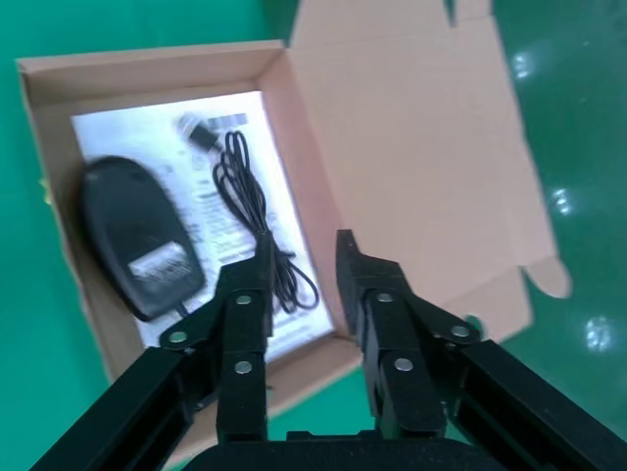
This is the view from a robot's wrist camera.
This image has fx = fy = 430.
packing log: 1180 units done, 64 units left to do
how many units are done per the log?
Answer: The log says 1180 units are done.
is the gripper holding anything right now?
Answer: No, the jaws are open with nothing between them.
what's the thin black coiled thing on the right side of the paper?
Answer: a bundled cable
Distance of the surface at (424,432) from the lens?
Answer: about 7.2 cm
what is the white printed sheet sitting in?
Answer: the open cardboard box
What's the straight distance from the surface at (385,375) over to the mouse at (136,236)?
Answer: about 22.0 cm
